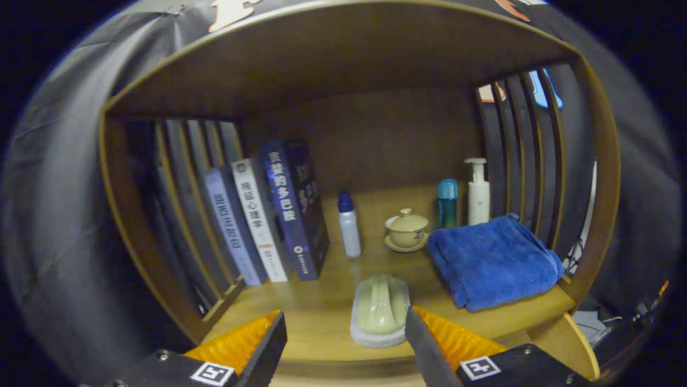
Along the viewing direction, how far away is point x=521, y=253?
Options: 12 centimetres | 25 centimetres
Answer:
25 centimetres
How much further from the lens than point x=313, y=58 is point x=475, y=105?
Options: 11 centimetres | 17 centimetres
Answer:
17 centimetres
Estimate the true distance between point x=521, y=253 and point x=253, y=277.
Options: 25 centimetres | 78 centimetres | 45 centimetres
Answer:
45 centimetres
